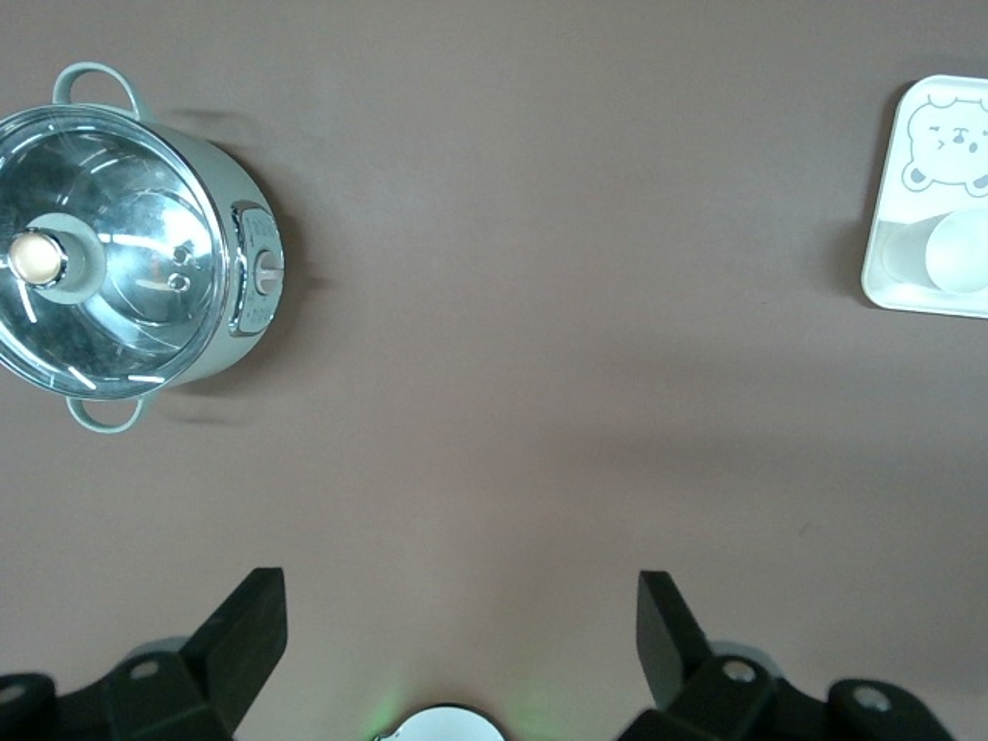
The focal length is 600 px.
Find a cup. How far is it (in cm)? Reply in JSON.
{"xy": [960, 252], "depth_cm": 50.9}
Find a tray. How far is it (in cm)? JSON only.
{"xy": [880, 284], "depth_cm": 59.8}
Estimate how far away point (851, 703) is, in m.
0.097
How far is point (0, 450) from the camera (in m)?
0.672
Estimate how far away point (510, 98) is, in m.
0.588
